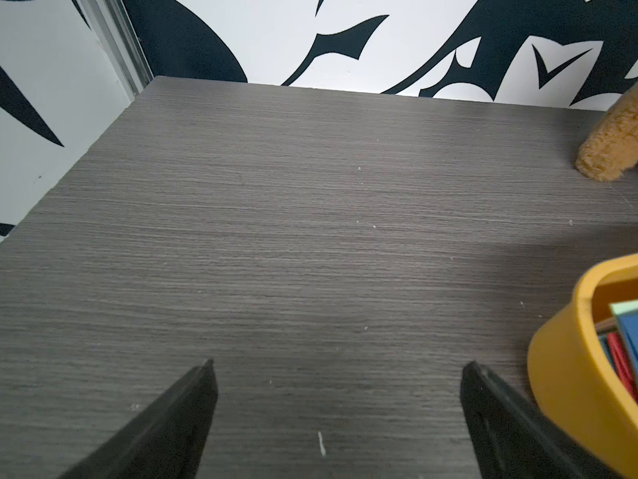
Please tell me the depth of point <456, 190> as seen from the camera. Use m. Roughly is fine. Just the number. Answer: 0.26
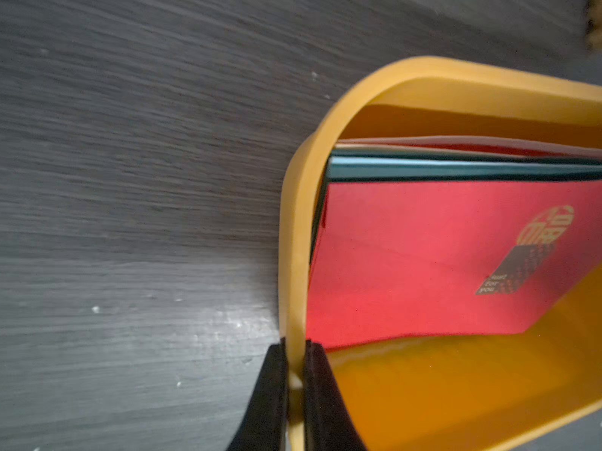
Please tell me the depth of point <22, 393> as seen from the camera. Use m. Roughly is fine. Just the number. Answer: 0.11
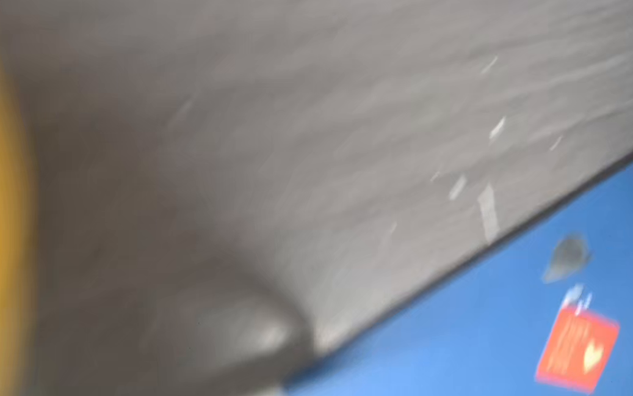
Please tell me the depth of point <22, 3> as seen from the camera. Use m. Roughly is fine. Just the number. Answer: 0.08
